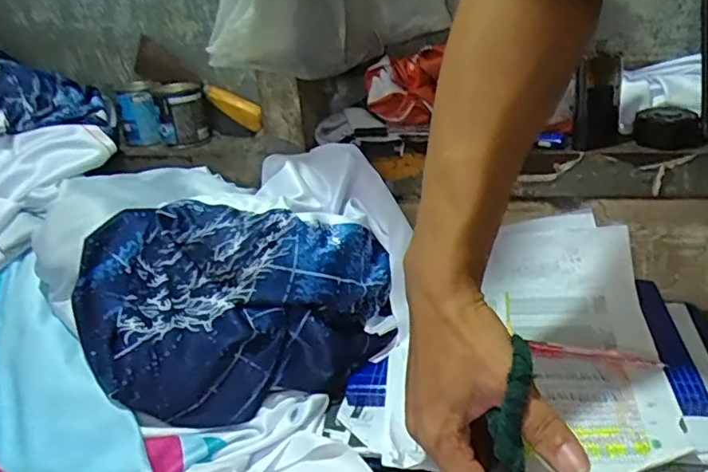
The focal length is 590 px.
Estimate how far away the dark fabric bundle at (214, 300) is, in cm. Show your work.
Endpoints: (73, 314), (390, 314)
Physical span ~ 26.6 cm
Apparent span = 390 - 73 = 317 px
Distance from the camera = focal length * physical span / apparent span = 590 * 26.6 / 317 = 49.5 cm
